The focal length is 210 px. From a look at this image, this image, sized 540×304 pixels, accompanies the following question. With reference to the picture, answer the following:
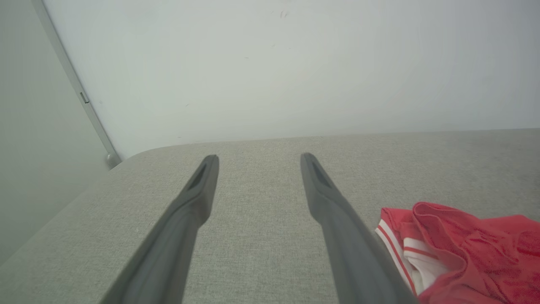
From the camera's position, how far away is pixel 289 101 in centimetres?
60.2

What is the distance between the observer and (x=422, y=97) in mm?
558

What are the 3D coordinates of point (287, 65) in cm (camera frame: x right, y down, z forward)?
(4.6, -21.7, 55.7)

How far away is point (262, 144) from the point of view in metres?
0.45

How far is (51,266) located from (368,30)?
2.345 ft

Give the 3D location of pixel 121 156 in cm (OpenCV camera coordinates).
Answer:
(-58.6, 4.2, 79.1)

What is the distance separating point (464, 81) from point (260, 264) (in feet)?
2.24

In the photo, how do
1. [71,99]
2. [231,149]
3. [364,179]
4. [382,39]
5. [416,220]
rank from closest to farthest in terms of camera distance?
[416,220] < [364,179] < [231,149] < [382,39] < [71,99]

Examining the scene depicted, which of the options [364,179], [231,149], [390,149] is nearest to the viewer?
[364,179]

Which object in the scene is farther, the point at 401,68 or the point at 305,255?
the point at 401,68

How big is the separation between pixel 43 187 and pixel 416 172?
2.911ft

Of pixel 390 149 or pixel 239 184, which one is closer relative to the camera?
pixel 239 184

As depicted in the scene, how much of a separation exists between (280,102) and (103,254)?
1.662 ft

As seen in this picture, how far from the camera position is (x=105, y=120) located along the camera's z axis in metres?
0.72

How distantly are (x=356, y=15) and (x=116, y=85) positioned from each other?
72.9 centimetres

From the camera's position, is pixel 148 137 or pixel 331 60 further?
pixel 148 137

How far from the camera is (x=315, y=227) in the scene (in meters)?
0.24

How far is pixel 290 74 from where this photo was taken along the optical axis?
568mm

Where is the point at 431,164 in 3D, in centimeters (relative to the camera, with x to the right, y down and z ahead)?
(24.8, 3.0, 31.3)

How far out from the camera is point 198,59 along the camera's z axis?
0.58m

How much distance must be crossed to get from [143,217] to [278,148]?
0.26 meters

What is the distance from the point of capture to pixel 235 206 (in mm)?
278

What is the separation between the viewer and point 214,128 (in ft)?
2.22
